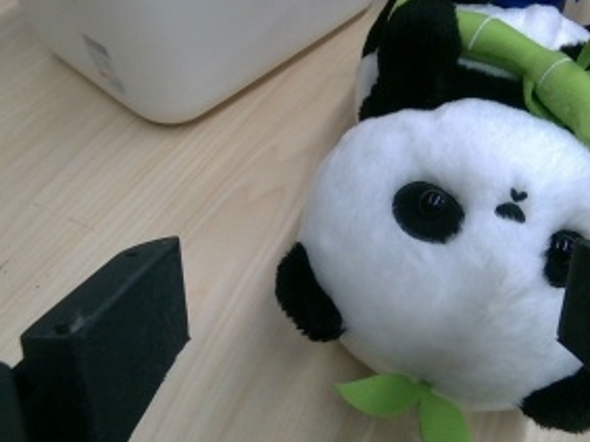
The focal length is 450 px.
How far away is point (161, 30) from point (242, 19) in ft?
0.19

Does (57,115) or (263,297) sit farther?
(57,115)

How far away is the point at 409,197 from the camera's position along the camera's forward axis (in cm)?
15.9

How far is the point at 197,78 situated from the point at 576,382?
0.26m

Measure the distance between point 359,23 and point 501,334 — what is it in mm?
321

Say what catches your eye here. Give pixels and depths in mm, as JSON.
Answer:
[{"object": "bin", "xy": [194, 30], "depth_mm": 269}]

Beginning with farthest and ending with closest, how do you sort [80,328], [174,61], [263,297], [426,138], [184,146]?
[184,146] > [174,61] > [263,297] > [426,138] > [80,328]

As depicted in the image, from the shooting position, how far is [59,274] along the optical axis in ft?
0.84

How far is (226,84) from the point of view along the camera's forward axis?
314 mm

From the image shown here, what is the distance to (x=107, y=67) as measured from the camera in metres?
0.30

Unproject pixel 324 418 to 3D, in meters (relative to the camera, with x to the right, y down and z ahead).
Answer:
(0.014, 0.091, 0.206)

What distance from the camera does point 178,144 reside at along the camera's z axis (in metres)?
0.31

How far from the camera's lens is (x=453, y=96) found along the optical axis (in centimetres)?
19.2

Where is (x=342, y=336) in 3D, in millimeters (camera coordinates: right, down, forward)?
(19, 44, 172)

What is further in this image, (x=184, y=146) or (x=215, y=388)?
(x=184, y=146)

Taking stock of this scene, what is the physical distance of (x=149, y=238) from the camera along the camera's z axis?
0.27 m

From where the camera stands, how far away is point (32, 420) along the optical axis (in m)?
0.06

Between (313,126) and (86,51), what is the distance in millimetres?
155
